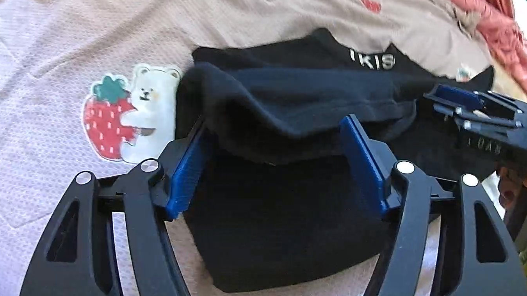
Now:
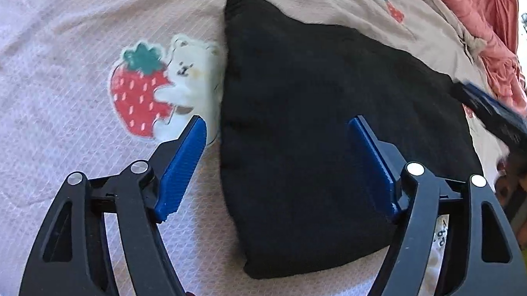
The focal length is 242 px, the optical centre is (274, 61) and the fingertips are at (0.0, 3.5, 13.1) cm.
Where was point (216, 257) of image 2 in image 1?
[186, 272]
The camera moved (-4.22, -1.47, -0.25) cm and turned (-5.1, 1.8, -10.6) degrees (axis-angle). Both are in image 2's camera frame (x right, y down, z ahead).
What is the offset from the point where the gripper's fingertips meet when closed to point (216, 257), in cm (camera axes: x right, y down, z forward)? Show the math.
In image 1: (186, 272)
Lens distortion: too large to triangulate
Estimated depth ~ 11.1 cm
Right of the camera ~ -3.6 cm
Down from the camera ~ 12.3 cm
Offset = (right, down, depth) - fingertips = (-3.6, 12.3, 11.1) - (0.0, 3.5, 13.1) = (-3.6, 8.8, -2.0) cm
Between the fingers? no
